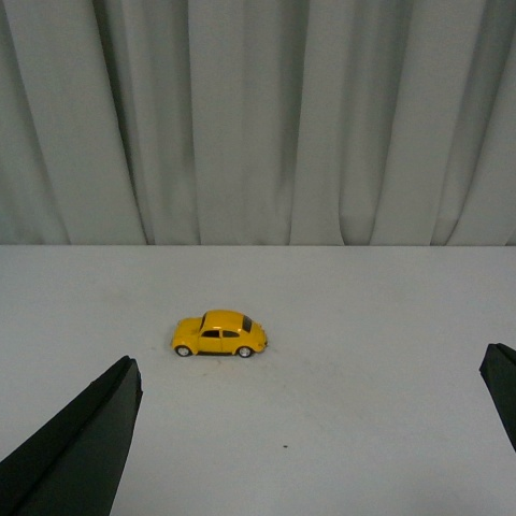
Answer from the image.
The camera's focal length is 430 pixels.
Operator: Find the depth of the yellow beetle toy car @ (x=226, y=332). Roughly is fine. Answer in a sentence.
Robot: The camera sees the yellow beetle toy car @ (x=226, y=332) at a depth of 44 cm.
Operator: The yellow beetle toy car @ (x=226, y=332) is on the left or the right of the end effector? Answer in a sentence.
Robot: To center on the yellow beetle toy car @ (x=226, y=332), the arm must translate left.
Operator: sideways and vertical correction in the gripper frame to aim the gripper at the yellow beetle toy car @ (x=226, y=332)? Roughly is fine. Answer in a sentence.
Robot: In the gripper's frame, pointing the fingers straight at the yellow beetle toy car @ (x=226, y=332) calls for a shift of 4 cm left and 21 cm down.
